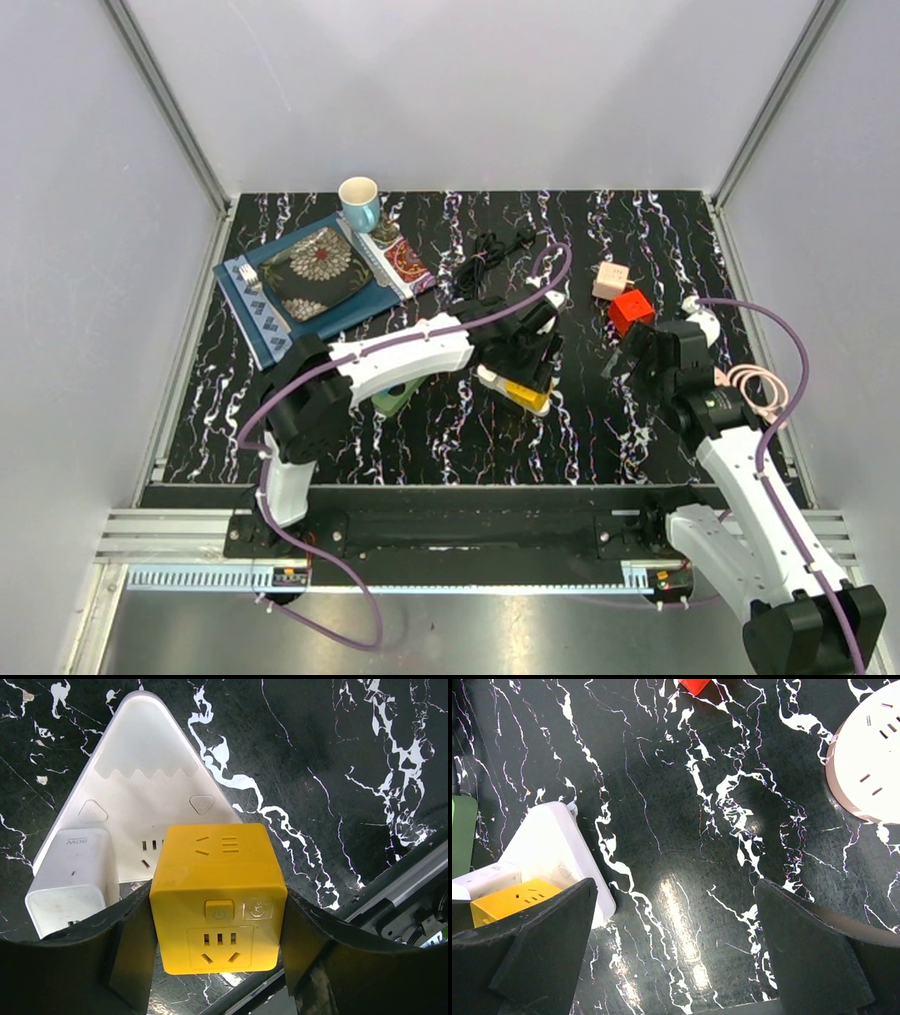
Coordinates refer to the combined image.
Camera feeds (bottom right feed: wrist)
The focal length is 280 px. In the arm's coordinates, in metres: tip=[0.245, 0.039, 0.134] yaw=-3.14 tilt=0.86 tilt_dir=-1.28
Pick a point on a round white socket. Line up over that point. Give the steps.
Round white socket: at (870, 763)
Where the gripper would land: (717, 862)
Gap right in the picture ~ 0.116 m
Gap up in the picture ~ 0.078 m
Picture right, in the arm's axes = (cos(yaw), sin(yaw)) = (cos(-3.14), sin(-3.14)) = (-1.000, -0.002)
Picture up, in the arm's axes = (-sin(yaw), cos(yaw)) = (0.002, -1.000)
Move = gap right * picture right + gap up * picture up = 0.116 * (-1.000, -0.002) + 0.078 * (0.002, -1.000) = (-0.116, -0.078) m
Target = tip + move = (0.245, 0.039) + (-0.116, -0.078) = (0.129, -0.039) m
Length of the move = sqrt((-0.116)**2 + (-0.078)**2) = 0.140 m
Lined up to begin with (within 0.02 m)? 0.140 >= 0.02, so no
